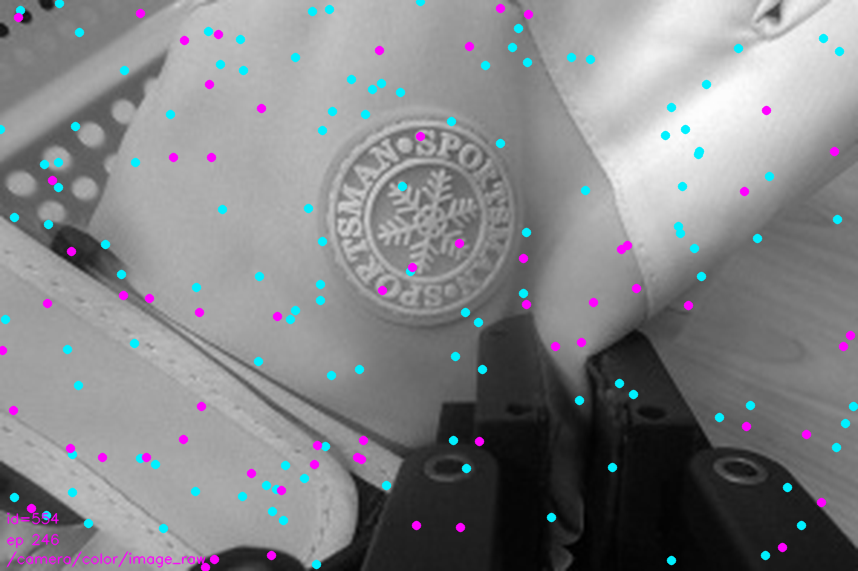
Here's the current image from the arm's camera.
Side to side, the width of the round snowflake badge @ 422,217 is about 3 cm.
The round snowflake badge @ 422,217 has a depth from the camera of 9 cm.
